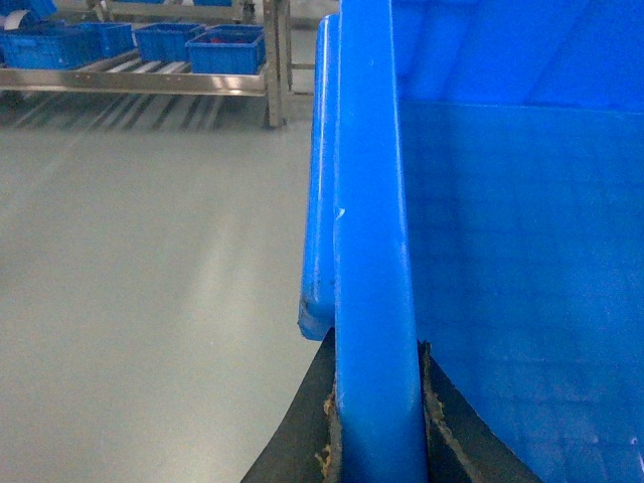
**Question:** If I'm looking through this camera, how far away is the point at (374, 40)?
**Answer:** About 110 millimeters.

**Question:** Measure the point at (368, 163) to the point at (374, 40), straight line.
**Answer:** About 41 millimeters.

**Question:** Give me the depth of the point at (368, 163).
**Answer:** About 93 millimeters.

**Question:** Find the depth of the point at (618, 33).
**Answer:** About 255 millimeters.

